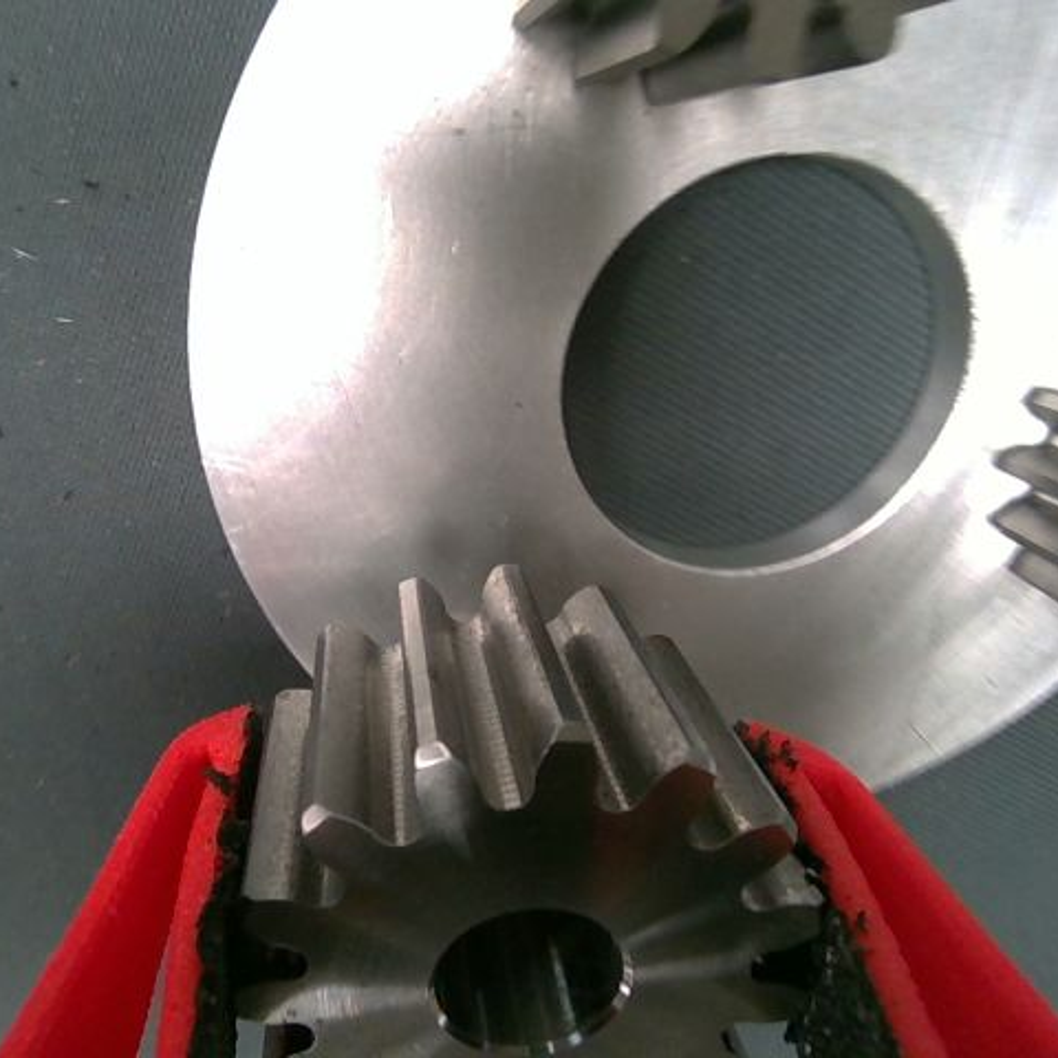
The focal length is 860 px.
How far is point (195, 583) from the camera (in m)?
0.117
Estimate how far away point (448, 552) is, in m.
0.111
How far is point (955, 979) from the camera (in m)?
0.063
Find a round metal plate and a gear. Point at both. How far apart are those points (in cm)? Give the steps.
Round metal plate: pixel (422, 199), depth ≈ 9.4 cm
Gear: pixel (519, 849), depth ≈ 6.9 cm
Difference in the image plane ≈ 6.3 cm
Depth difference = 9.4 - 6.9 = 2.5 cm
Distance = √(difference in the image plane² + depth difference²) = √(6.3² + 2.5²) = 6.8 cm
